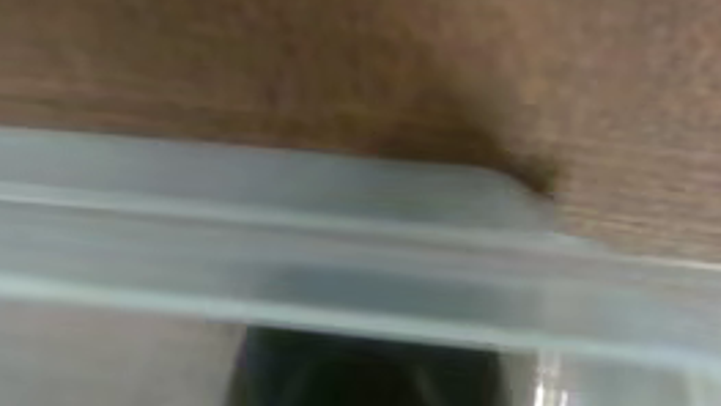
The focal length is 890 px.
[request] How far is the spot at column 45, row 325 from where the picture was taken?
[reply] 6.7 inches
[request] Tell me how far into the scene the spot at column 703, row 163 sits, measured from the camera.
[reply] 6.3 inches
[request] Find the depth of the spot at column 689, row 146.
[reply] 6.3 inches
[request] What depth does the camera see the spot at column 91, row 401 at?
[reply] 6.9 inches
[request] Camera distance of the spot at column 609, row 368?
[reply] 6.6 inches
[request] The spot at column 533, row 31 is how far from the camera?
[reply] 6.1 inches
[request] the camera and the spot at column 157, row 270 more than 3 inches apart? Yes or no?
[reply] yes
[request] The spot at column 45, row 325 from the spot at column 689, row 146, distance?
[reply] 4.9 inches
